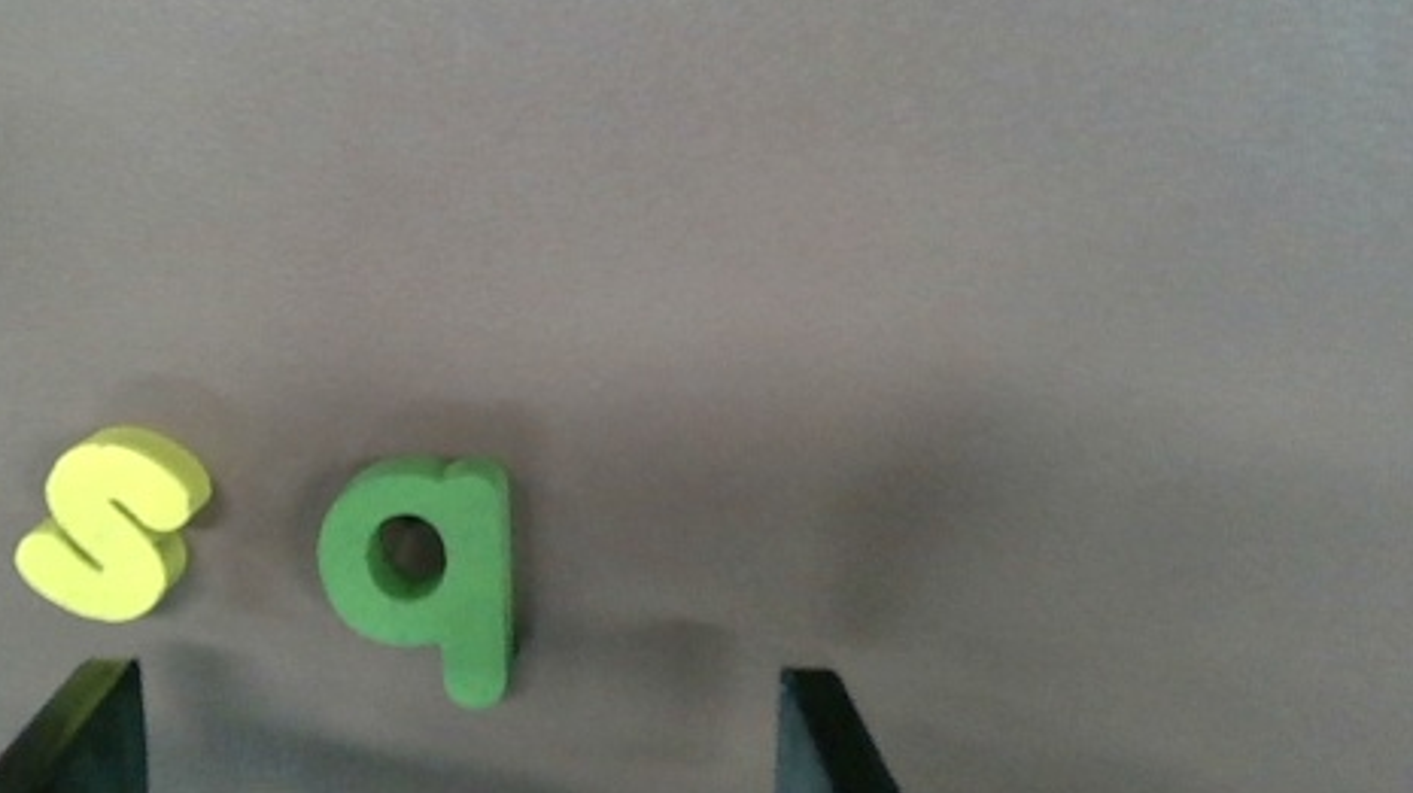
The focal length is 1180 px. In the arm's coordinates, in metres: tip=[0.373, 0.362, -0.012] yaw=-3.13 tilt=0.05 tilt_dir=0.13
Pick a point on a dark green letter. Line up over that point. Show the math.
Dark green letter: pixel (426, 569)
Where the gripper would land: (471, 703)
Offset right in the picture: about -0.005 m
Offset up in the picture: about 0.020 m
Picture right, in the arm's axes = (cos(yaw), sin(yaw)) = (cos(-3.13), sin(-3.13)) = (-1.000, -0.012)
Picture up, in the arm's axes = (-sin(yaw), cos(yaw)) = (0.012, -1.000)
Move = offset right * picture right + offset up * picture up = -0.005 * (-1.000, -0.012) + 0.020 * (0.012, -1.000) = (0.005, -0.020) m
Goal = tip + move = (0.373, 0.362) + (0.005, -0.020) = (0.378, 0.342) m
Distance to move = sqrt(0.005^2 + (-0.020)^2) = 0.021 m
Lined up before moving (within 0.02 m)? 0.021 >= 0.02, so no
